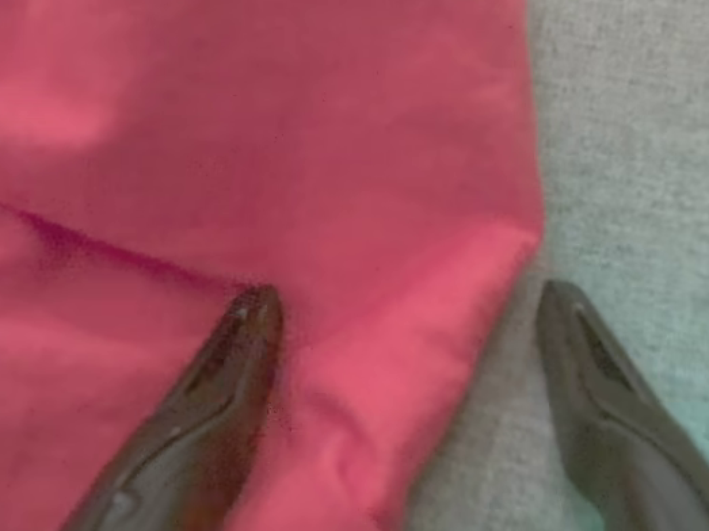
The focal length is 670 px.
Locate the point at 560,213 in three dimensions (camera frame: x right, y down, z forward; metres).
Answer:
(0.033, -0.008, 0.105)

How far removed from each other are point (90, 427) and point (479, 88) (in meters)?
0.071

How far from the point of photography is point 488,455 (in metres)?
0.088

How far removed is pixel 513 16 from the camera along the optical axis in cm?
10.0

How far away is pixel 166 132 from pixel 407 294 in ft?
0.133

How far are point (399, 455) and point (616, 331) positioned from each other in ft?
0.121

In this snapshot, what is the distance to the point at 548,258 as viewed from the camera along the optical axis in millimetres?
101

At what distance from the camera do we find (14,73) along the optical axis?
97 millimetres

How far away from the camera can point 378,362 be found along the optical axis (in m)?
0.089

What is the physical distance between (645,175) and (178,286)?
0.252 ft

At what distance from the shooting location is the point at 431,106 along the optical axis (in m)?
0.096

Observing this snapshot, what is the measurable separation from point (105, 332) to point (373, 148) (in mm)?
47

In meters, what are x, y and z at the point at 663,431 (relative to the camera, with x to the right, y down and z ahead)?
(0.035, 0.019, 0.074)

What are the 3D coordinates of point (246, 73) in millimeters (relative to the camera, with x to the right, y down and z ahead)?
(-15, -27, 93)

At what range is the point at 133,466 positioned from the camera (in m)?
0.075

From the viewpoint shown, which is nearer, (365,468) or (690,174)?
(365,468)

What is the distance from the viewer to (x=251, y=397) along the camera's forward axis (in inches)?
3.49

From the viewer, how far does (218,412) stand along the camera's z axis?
83 millimetres

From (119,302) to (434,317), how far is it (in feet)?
0.151

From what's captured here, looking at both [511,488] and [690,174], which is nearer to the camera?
[511,488]
